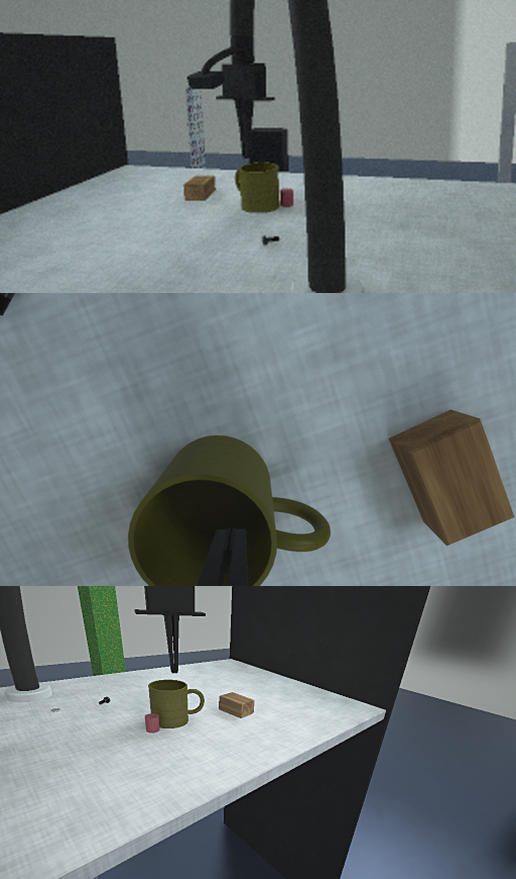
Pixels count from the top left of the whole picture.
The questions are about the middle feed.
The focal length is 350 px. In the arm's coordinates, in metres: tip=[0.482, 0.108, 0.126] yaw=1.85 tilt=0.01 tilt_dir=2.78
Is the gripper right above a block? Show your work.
Block: at (453, 475)
Spot straight below the gripper: (241, 467)
Error right in the picture ≈ 0.138 m
Error up in the picture ≈ 0.004 m
Picture right, in the arm's axes = (cos(yaw), sin(yaw)) = (cos(1.85), sin(1.85)) = (-0.276, 0.961)
Picture up, in the arm's axes = (-sin(yaw), cos(yaw)) = (-0.961, -0.276)
Move = error right × picture right + error up × picture up = 0.138 × (-0.276, 0.961) + 0.004 × (-0.961, -0.276) = (-0.042, 0.132) m
Target = tip + move = (0.482, 0.108) + (-0.042, 0.132) = (0.440, 0.240) m
Distance to move = √((-0.042)² + 0.132²) = 0.139 m
Lined up (within 0.02 m)? 0.139 ≥ 0.02, so no
